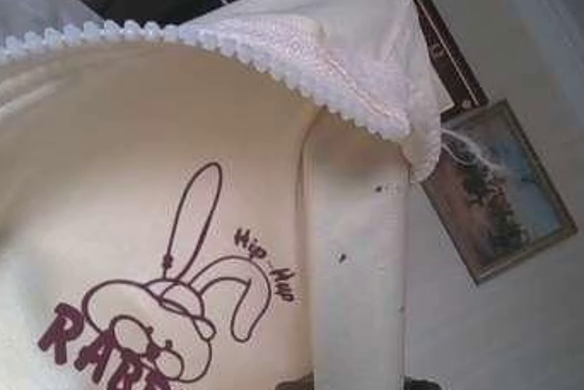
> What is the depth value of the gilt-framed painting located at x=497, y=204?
3.563 m.
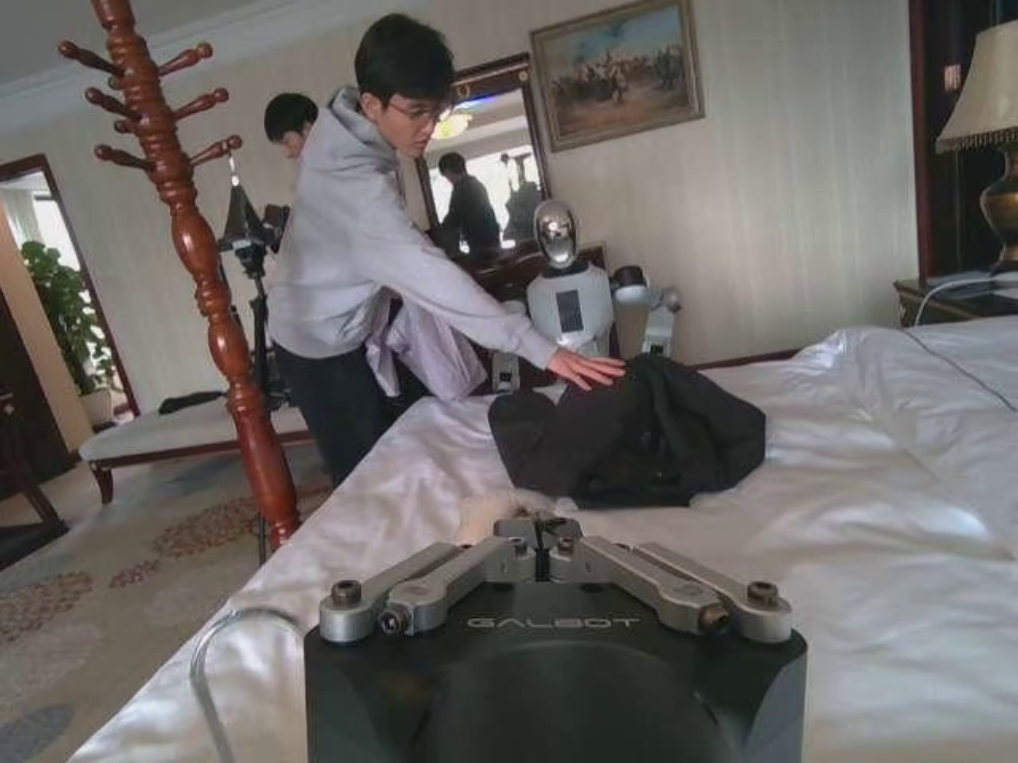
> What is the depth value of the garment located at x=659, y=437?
1.114 m.
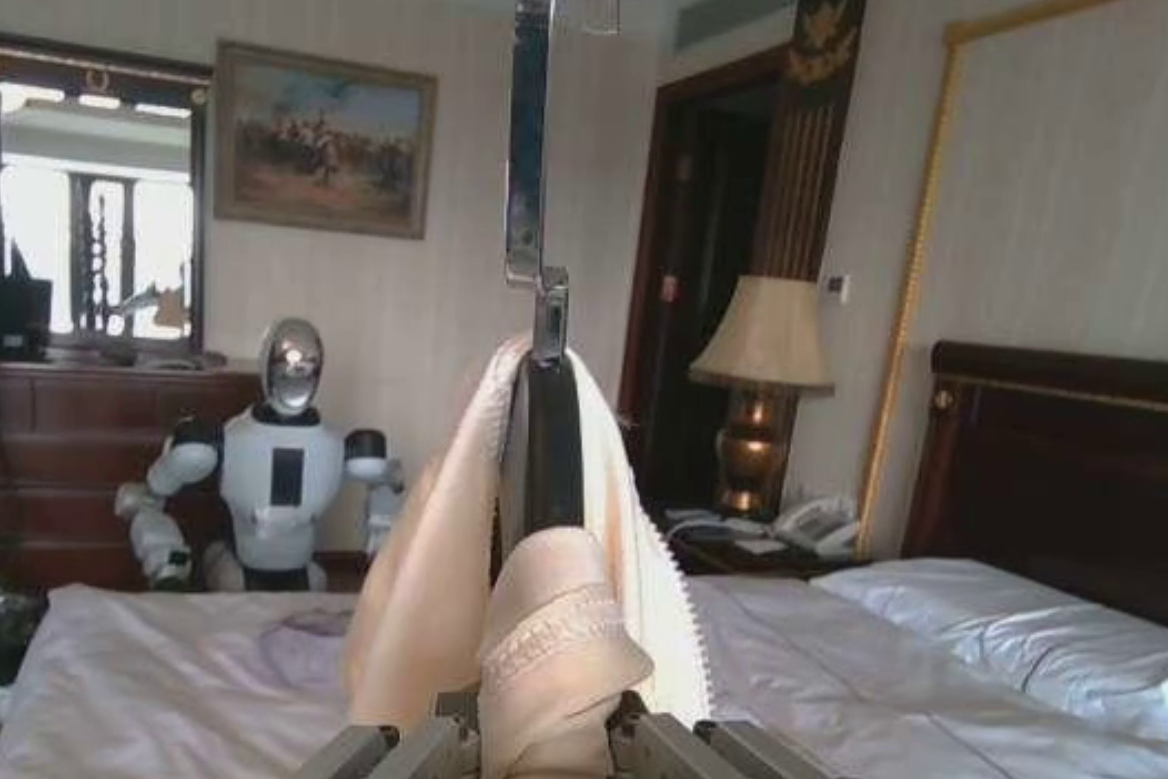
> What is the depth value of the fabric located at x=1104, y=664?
1.556 m.
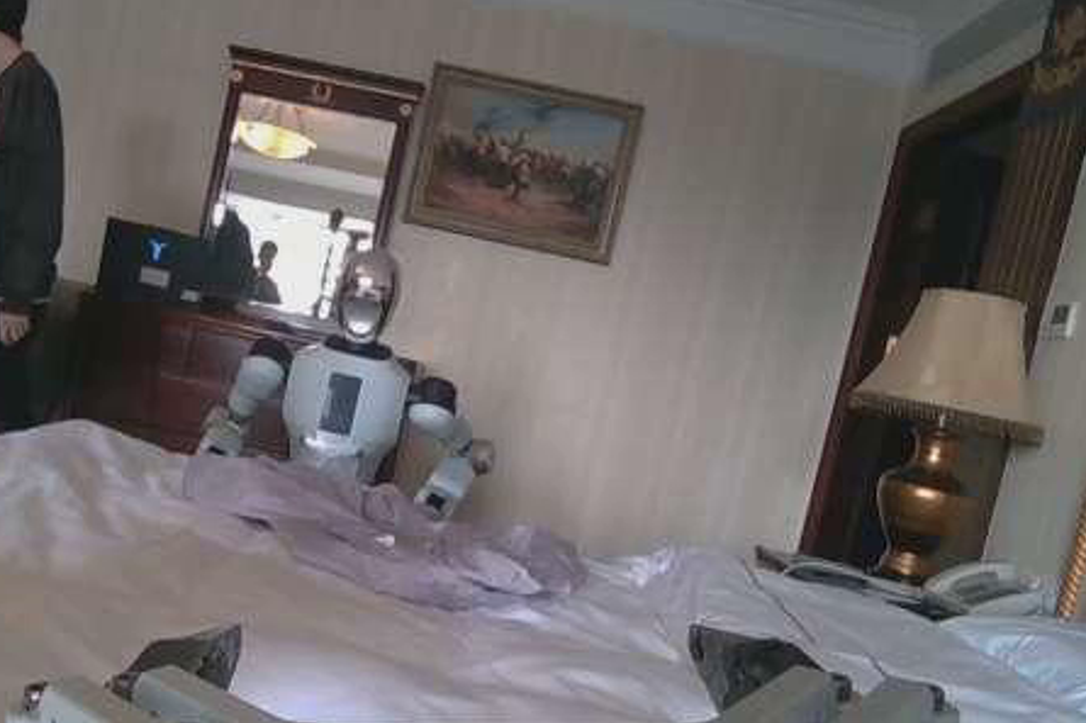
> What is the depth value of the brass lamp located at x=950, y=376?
2.221 m.
